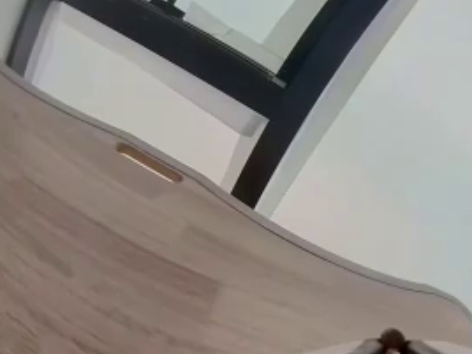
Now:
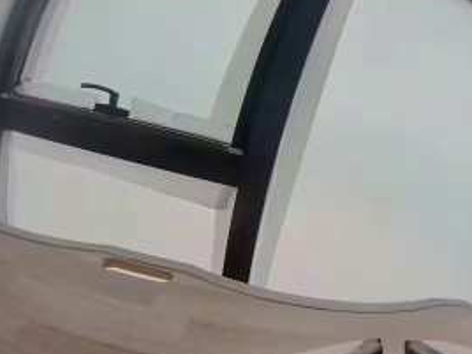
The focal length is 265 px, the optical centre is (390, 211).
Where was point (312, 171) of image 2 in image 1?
[346, 128]
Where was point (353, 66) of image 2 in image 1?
[417, 38]
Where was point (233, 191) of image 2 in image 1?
[263, 121]
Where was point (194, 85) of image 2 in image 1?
[257, 8]
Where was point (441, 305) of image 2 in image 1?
[433, 294]
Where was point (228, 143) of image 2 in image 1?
[273, 73]
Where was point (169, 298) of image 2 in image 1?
[173, 198]
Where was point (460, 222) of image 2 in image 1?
[470, 224]
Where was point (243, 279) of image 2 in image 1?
[250, 205]
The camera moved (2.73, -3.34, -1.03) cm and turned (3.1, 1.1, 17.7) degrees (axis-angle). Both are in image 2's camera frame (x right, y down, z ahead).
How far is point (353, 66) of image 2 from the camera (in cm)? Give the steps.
Same point in image 1: (417, 38)
Lens distortion: too large to triangulate
Estimated depth ≈ 76.0 cm
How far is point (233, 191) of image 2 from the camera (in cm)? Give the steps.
Same point in image 1: (263, 121)
Lens distortion: too large to triangulate
Estimated depth ≈ 63.9 cm
